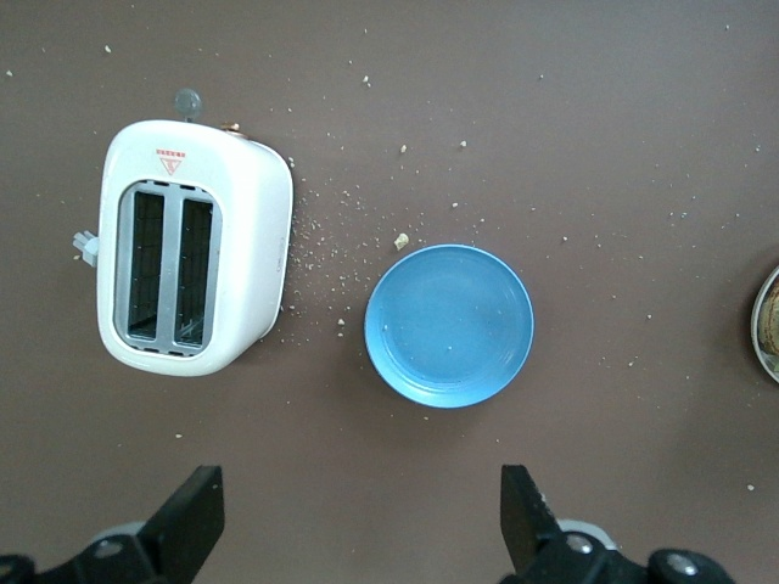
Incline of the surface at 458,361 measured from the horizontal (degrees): 3
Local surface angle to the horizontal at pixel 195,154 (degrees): 4
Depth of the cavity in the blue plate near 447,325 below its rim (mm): 19
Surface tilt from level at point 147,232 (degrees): 71
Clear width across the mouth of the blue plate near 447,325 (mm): 185
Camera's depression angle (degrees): 80
